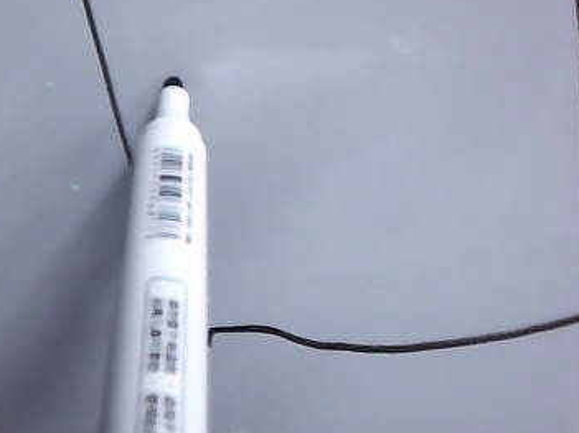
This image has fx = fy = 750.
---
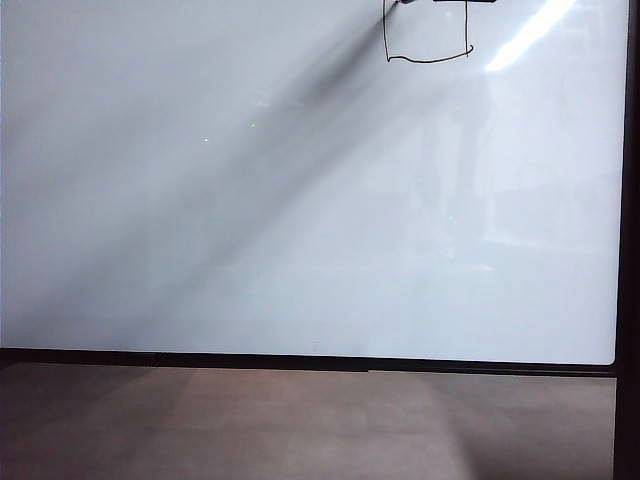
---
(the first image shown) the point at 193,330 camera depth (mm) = 109
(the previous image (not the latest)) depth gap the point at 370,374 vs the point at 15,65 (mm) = 26
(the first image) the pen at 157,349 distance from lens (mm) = 104
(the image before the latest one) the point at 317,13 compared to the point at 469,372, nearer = point at 317,13
